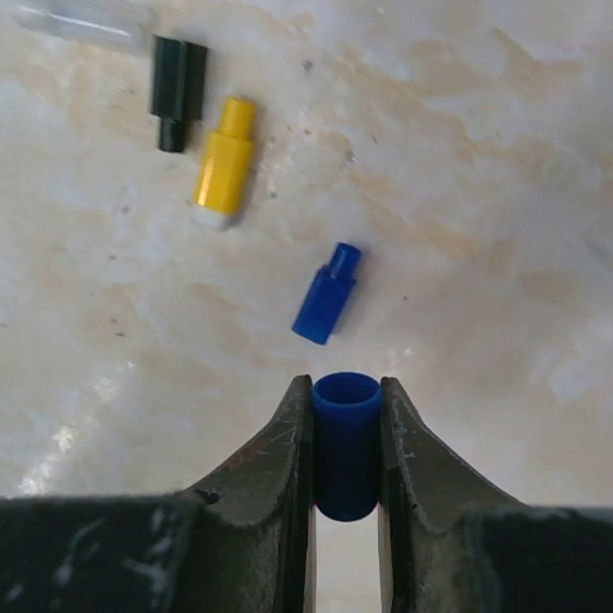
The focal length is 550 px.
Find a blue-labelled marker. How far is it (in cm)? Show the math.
Location: (346, 395)
Opposite edges: (347, 372), (347, 520)
Size in the image = 520 - 372 = 148 px
True size ≈ 3.3 cm
Depth = focal length · true size / size in the image = 550 · 3.3 / 148 = 12.3 cm
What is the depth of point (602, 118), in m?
0.16
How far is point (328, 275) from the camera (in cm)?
17.8
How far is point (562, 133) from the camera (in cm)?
16.4
